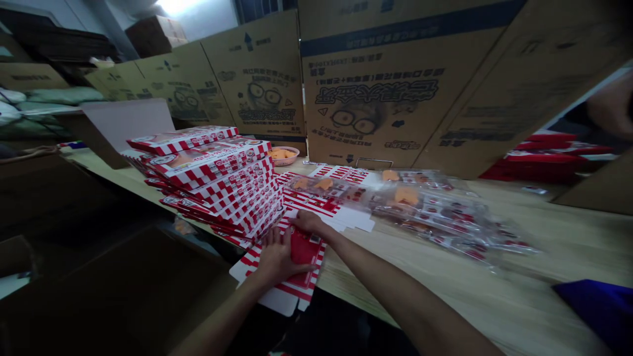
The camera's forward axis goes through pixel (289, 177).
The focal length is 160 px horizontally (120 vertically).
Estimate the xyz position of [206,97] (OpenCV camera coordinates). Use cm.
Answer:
(-47.0, -59.6, 87.8)

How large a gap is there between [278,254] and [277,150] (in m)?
0.673

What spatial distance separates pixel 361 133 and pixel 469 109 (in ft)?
0.992

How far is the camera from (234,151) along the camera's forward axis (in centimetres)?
29.4

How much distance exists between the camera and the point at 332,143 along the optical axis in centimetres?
72.1

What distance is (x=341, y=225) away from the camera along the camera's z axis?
0.461m

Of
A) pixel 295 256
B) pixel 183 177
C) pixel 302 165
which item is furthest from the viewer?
pixel 302 165

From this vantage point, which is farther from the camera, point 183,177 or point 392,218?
point 392,218

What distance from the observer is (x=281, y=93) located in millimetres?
716

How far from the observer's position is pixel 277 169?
821mm

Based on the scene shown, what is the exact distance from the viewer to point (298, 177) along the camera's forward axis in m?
0.722

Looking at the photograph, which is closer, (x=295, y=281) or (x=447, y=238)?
(x=295, y=281)

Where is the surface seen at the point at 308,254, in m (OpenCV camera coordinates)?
(0.045, 0.253, 0.380)

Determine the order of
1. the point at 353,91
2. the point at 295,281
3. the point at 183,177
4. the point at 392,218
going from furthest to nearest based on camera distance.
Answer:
the point at 353,91, the point at 392,218, the point at 295,281, the point at 183,177

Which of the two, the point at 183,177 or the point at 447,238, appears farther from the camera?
the point at 447,238

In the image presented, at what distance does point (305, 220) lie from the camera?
0.384 meters

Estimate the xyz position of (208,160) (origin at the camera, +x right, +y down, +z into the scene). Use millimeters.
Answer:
(-138, -37, 262)

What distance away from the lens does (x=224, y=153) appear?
283 millimetres

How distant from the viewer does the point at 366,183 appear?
2.094 ft

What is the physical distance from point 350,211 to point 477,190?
509mm

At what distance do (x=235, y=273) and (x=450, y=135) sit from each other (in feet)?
2.775

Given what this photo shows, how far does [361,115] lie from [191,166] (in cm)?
61.0

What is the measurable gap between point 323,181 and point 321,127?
316 millimetres
